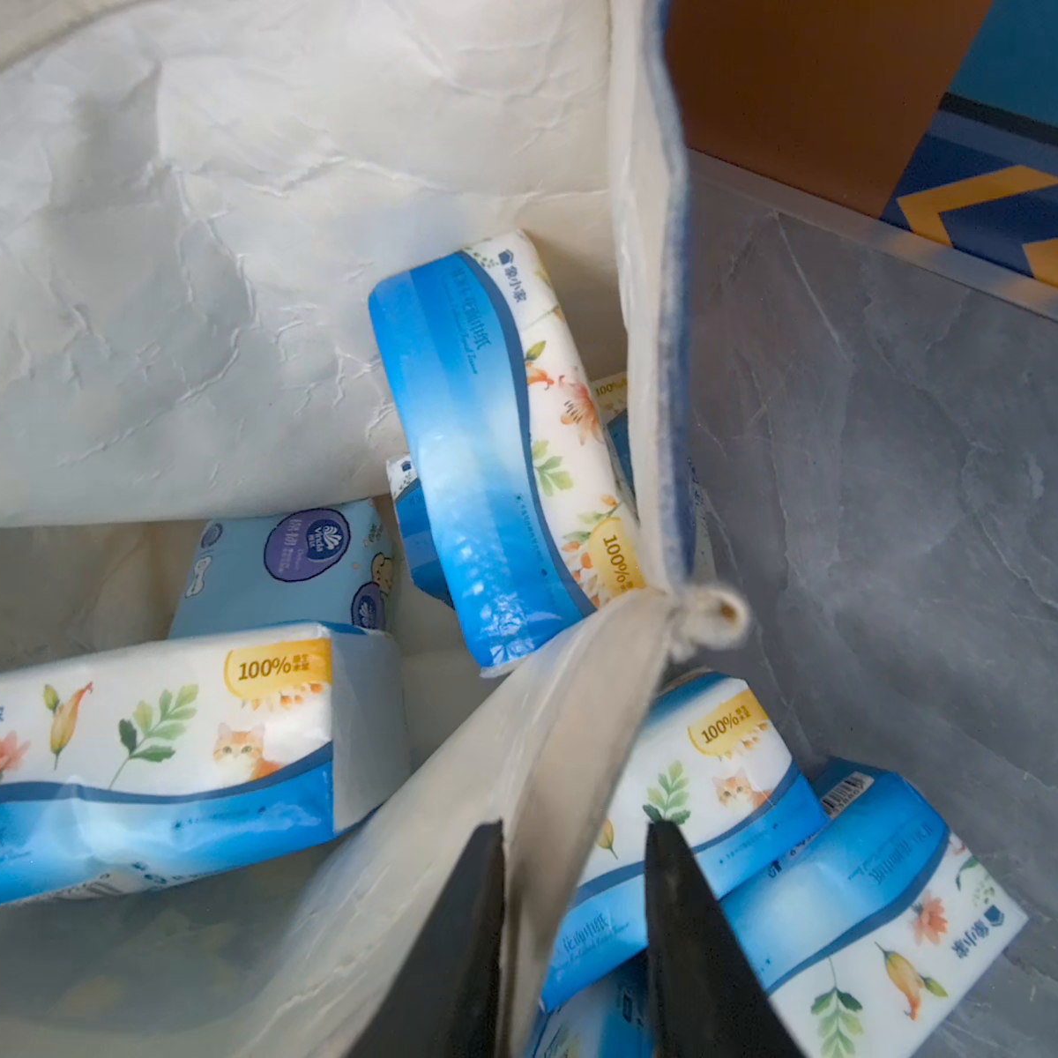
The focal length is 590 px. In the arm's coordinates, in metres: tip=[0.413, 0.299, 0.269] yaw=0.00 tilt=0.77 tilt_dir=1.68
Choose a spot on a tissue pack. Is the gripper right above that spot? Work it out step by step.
Tissue pack: pixel (155, 765)
Going straight down, the gripper lands at: (579, 855)
Gap right in the image ~ -0.128 m
Gap up in the image ~ 0.006 m
Image right, in the arm's axes = (cos(yaw), sin(yaw)) = (cos(0.00), sin(0.00)) = (1.000, 0.000)
Image up, in the arm's axes = (-sin(yaw), cos(yaw)) = (0.000, 1.000)
Move = gap right * image right + gap up * image up = -0.128 * (1.000, 0.000) + 0.006 * (0.000, 1.000) = (-0.128, 0.006) m
Target = tip + move = (0.413, 0.299) + (-0.128, 0.006) = (0.285, 0.305) m
Length of the move = sqrt((-0.128)**2 + 0.006**2) = 0.128 m
Lined up (within 0.02 m)? 0.128 >= 0.02, so no
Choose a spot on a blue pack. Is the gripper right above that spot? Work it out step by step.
Blue pack: pixel (308, 563)
Going straight down, the gripper lands at: (579, 855)
Gap right in the image ~ -0.153 m
Gap up in the image ~ 0.086 m
Image right, in the arm's axes = (cos(yaw), sin(yaw)) = (cos(0.00), sin(0.00)) = (1.000, 0.000)
Image up, in the arm's axes = (-sin(yaw), cos(yaw)) = (0.000, 1.000)
Move = gap right * image right + gap up * image up = -0.153 * (1.000, 0.000) + 0.086 * (0.000, 1.000) = (-0.153, 0.086) m
Target = tip + move = (0.413, 0.299) + (-0.153, 0.086) = (0.260, 0.385) m
Length of the move = sqrt((-0.153)**2 + 0.086**2) = 0.176 m
Lined up (within 0.02 m)? 0.176 >= 0.02, so no
